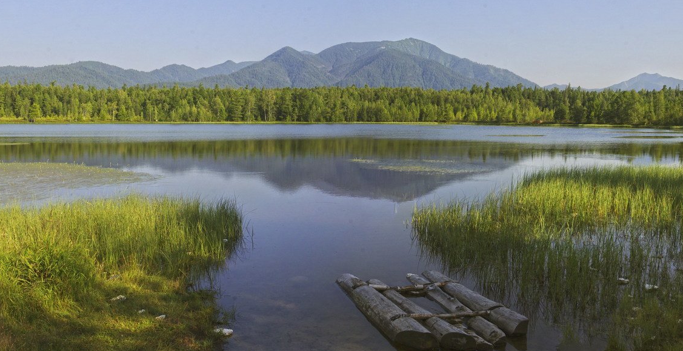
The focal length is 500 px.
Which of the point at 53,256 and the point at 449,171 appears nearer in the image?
the point at 53,256

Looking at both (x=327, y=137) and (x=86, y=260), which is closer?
(x=86, y=260)

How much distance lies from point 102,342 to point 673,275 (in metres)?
12.4

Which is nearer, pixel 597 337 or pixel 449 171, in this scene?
pixel 597 337

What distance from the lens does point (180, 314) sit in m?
9.91

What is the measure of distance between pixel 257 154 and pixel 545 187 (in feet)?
106

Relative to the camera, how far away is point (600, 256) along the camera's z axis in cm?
1268

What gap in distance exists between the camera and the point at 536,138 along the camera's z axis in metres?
77.1

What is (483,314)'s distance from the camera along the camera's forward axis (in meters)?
9.49

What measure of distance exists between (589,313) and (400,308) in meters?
3.89

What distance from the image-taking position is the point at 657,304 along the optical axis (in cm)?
941

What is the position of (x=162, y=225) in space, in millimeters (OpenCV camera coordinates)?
(-5367, 1508, 15414)

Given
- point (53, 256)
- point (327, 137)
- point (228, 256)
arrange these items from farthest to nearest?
point (327, 137) > point (228, 256) > point (53, 256)

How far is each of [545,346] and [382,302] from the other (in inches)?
123

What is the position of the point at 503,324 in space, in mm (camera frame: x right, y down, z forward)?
(2991, 2755, 9019)

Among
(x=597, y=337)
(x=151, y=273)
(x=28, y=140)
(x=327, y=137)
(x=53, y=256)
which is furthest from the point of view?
(x=327, y=137)

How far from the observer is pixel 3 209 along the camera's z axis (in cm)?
1592

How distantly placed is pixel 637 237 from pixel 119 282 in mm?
13999

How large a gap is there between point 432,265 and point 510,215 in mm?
4837

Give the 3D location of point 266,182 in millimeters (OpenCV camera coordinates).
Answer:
(-4407, 418, 29994)

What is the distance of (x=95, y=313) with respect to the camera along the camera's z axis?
9.44 m

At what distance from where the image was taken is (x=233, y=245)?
52.7 ft

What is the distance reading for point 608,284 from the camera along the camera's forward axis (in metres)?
11.0
